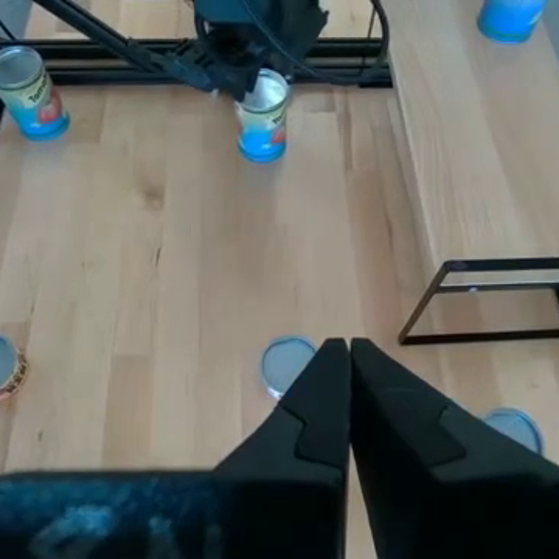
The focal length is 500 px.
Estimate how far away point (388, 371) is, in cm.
8.5
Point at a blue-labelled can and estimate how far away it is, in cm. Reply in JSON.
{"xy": [16, 72], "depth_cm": 61.2}
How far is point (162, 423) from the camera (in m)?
0.524
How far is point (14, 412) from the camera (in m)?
0.522
